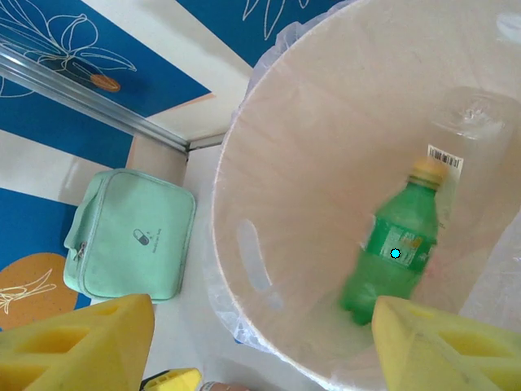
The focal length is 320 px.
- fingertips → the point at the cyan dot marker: 9 in.
